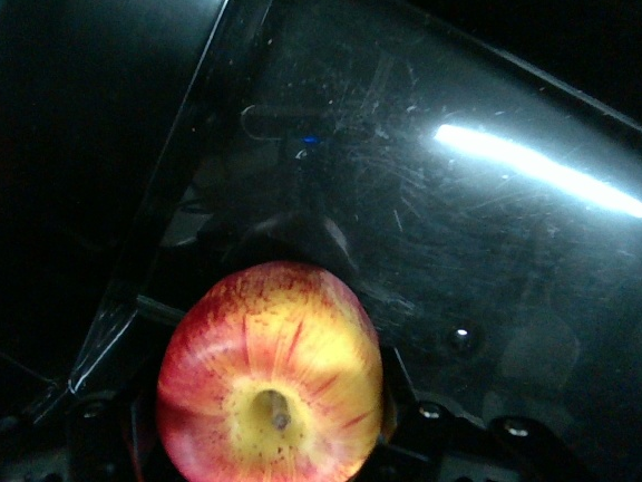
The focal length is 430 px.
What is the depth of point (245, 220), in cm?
18.2
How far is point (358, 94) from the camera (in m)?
0.17
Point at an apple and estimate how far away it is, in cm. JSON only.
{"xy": [268, 387], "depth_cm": 12.0}
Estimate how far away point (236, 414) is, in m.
0.12
